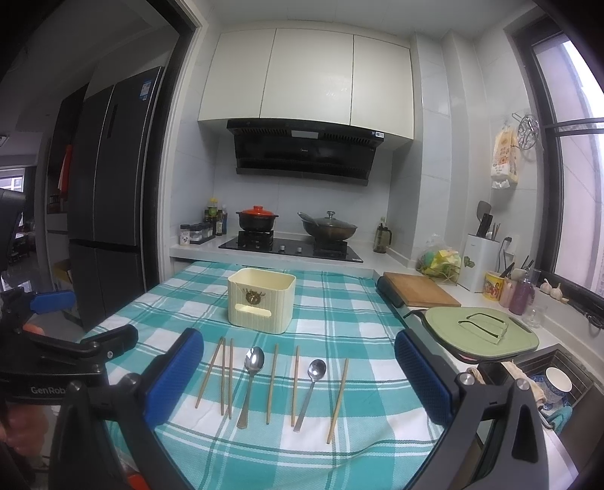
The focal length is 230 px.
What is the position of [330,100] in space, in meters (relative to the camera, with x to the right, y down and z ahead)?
(0.175, -0.871, 1.031)

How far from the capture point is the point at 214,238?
1379mm

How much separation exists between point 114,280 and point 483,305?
1.834 m

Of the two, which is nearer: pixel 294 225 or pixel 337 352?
pixel 337 352

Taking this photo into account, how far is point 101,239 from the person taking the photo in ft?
3.310

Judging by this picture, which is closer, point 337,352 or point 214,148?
point 337,352

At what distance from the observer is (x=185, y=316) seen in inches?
22.66

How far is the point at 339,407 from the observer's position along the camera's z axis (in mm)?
338

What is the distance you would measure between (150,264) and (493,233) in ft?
5.390

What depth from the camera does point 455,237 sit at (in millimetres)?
960

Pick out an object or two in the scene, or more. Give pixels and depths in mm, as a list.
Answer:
- large spoon (252, 370): 410 mm
- chopsticks (223, 371): 397 mm

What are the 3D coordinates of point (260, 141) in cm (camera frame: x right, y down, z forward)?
(-22.7, -72.0, 126.0)

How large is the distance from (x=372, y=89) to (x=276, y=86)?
1.772ft

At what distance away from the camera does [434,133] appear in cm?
93.5

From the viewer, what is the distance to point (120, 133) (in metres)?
0.858

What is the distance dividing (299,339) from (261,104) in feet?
3.877

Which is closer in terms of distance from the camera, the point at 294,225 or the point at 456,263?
the point at 456,263

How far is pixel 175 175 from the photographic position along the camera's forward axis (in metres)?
0.997
